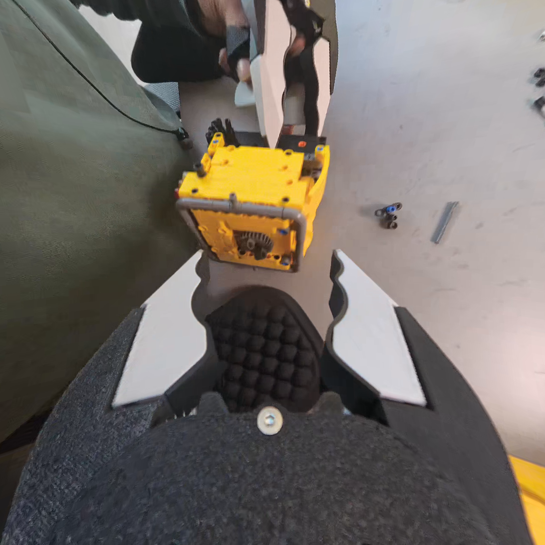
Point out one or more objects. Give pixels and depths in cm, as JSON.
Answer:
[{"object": "grey axle", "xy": [444, 221], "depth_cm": 21.8}, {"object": "model", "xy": [250, 182], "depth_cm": 16.2}]

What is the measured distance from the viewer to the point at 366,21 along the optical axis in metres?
0.275

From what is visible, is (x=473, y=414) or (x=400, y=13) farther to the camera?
(x=400, y=13)

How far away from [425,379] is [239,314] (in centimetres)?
18.1

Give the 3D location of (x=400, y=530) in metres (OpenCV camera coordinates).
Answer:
(0.021, 0.043, 0.038)

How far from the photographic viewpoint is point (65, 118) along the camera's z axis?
0.164 m

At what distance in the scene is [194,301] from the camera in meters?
0.092

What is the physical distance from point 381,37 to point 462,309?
0.316 metres

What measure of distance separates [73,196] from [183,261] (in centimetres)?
11.0

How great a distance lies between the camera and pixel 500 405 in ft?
0.602

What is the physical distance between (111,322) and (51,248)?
0.200 ft

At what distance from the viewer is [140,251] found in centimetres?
20.0

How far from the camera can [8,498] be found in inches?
10.72

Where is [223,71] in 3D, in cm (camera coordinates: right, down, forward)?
(-6.5, -26.6, 30.3)

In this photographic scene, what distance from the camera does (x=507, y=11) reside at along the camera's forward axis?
9.33 inches

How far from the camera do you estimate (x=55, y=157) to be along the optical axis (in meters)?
0.153

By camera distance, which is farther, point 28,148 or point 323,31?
point 323,31
